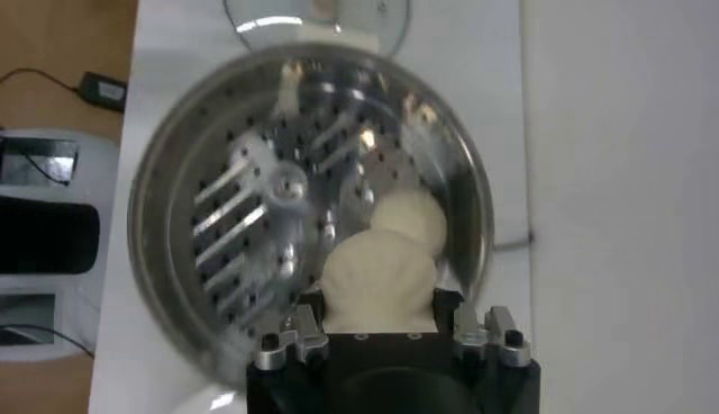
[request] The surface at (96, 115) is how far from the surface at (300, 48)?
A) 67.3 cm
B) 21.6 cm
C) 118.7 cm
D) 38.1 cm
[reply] C
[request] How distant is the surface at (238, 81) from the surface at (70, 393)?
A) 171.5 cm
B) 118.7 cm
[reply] B
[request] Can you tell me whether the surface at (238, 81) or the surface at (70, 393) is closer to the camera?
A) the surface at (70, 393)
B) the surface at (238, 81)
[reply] B
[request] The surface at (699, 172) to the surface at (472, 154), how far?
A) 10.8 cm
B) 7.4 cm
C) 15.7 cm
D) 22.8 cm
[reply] D
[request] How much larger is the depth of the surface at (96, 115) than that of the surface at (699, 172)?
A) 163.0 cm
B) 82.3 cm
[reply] B
